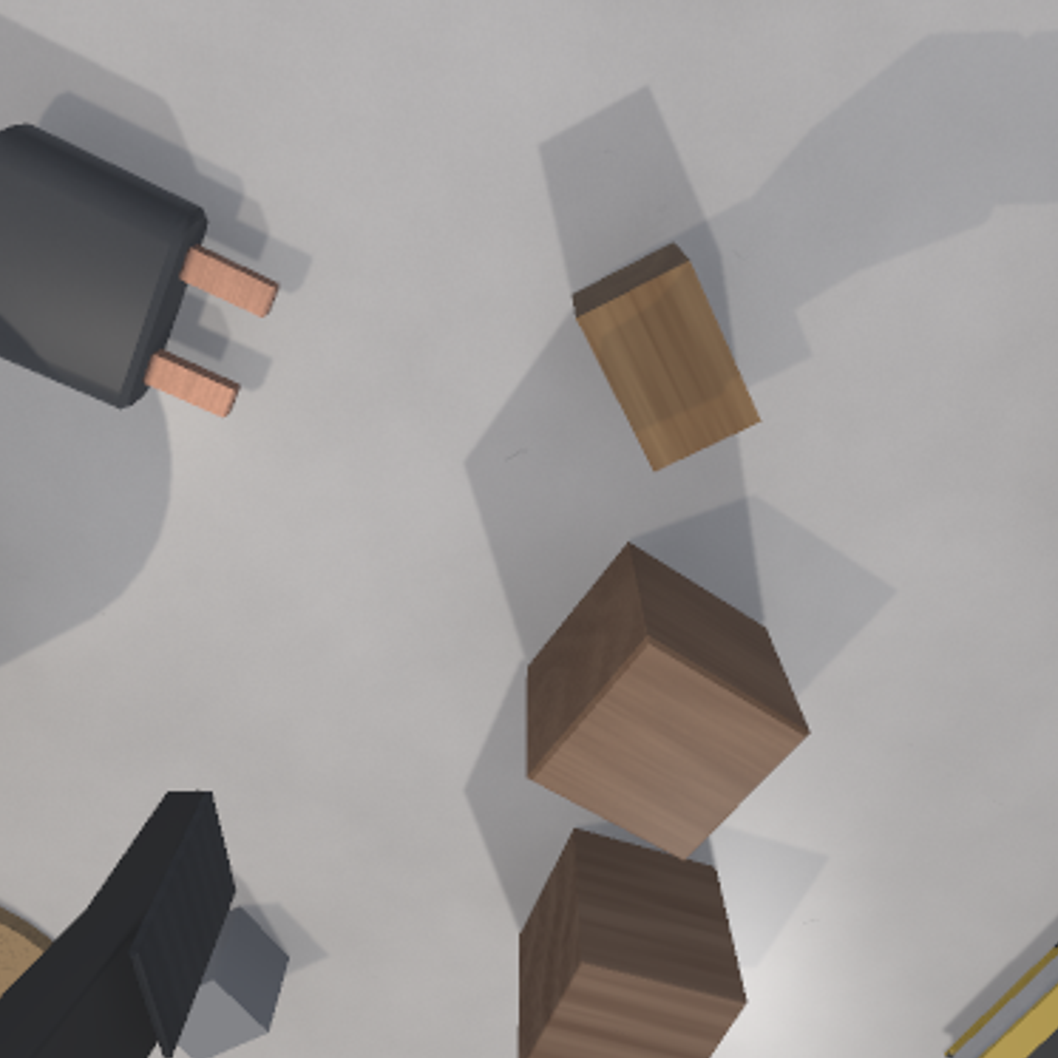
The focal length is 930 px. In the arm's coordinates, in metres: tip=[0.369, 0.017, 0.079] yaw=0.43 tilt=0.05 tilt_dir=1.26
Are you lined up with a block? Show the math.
Block: at (659, 704)
Spot straight below the gripper: (612, 480)
Error right in the image ≈ 0.006 m
Error up in the image ≈ -0.029 m
Image right, in the arm's axes = (cos(yaw), sin(yaw)) = (cos(0.43), sin(0.43)) = (0.909, 0.417)
Image up, in the arm's axes = (-sin(yaw), cos(yaw)) = (-0.417, 0.909)
Move = error right · image right + error up · image up = 0.006 · (0.909, 0.417) + (-0.029) · (-0.417, 0.909) = (0.018, -0.024) m
Target = tip + move = (0.369, 0.017) + (0.018, -0.024) = (0.387, -0.007) m
Length of the move = √(0.018² + (-0.024)²) = 0.030 m
Lined up (within 0.02 m)? 0.030 ≥ 0.02, so no
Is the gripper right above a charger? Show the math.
Charger: at (89, 273)
Spot straight below the gripper: (612, 480)
Error right in the image ≈ -0.093 m
Error up in the image ≈ 0.049 m
Image right, in the arm's axes = (cos(yaw), sin(yaw)) = (cos(0.43), sin(0.43)) = (0.909, 0.417)
Image up, in the arm's axes = (-sin(yaw), cos(yaw)) = (-0.417, 0.909)
Move = error right · image right + error up · image up = -0.093 · (0.909, 0.417) + 0.049 · (-0.417, 0.909) = (-0.105, 0.006) m
Target = tip + move = (0.369, 0.017) + (-0.105, 0.006) = (0.264, 0.023) m
Length of the move = √((-0.105)² + 0.006²) = 0.105 m
Lined up (within 0.02 m)? 0.105 ≥ 0.02, so no
